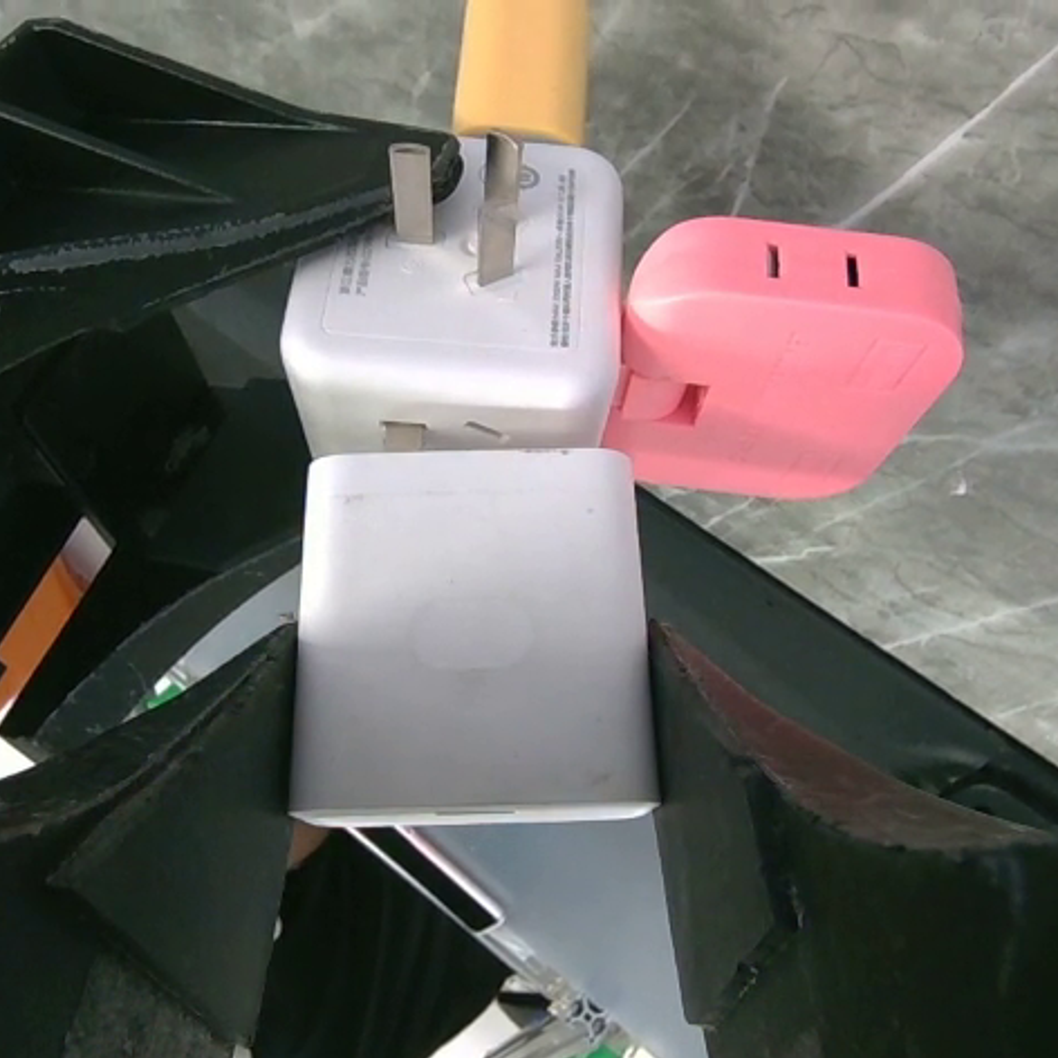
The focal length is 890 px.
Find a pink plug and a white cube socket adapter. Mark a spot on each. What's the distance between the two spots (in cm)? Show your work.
Pink plug: pixel (787, 348), depth ≈ 13.9 cm
White cube socket adapter: pixel (474, 671), depth ≈ 13.4 cm
Difference in the image plane ≈ 7.0 cm
Depth difference = 13.9 - 13.4 = 0.5 cm
Distance = √(difference in the image plane² + depth difference²) = √(7.0² + 0.5²) = 7.0 cm
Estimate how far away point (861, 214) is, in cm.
22.6
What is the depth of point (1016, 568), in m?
0.259
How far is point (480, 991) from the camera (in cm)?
105.2
